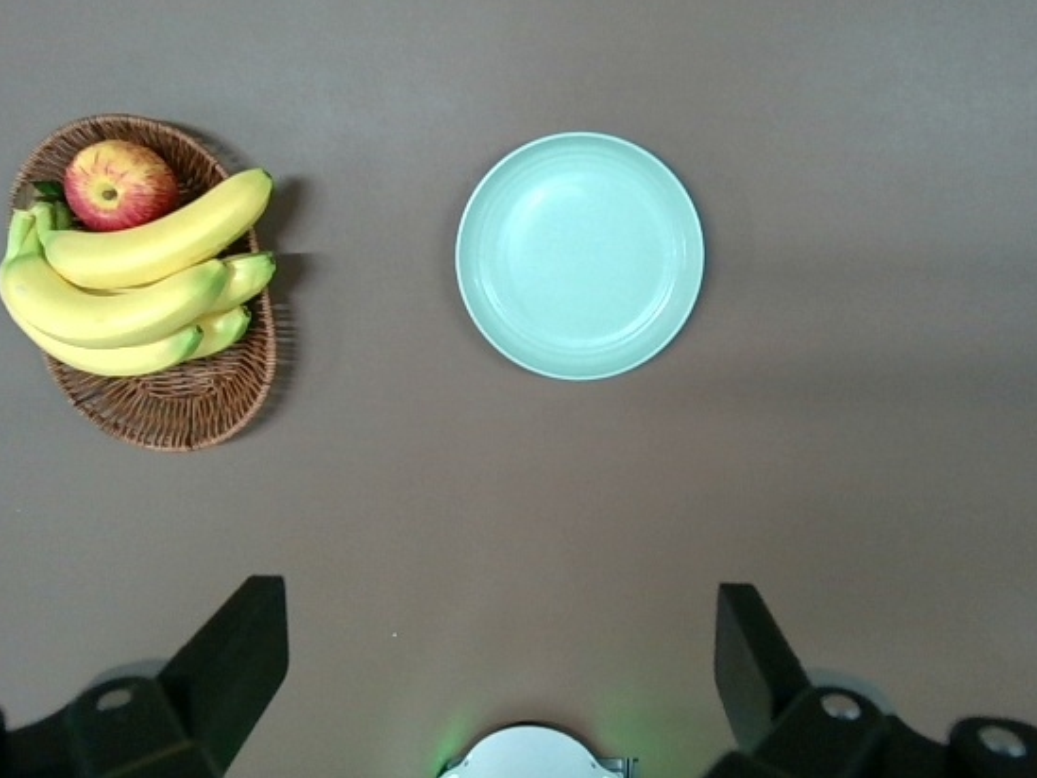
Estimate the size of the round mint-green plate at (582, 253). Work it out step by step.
Physical size ≈ 19.8 cm
Opposite edges: (456, 255), (703, 255)
Size in the image = 703 - 456 = 247 px
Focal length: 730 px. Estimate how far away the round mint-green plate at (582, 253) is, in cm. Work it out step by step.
Depth = focal length × physical size / size in the image = 730 × 19.8 / 247 = 58.5 cm
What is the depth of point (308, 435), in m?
0.656
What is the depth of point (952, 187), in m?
0.587
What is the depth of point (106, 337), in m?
0.526
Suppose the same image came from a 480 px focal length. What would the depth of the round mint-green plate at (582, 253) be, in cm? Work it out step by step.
Depth = focal length × physical size / size in the image = 480 × 19.8 / 247 = 38.5 cm
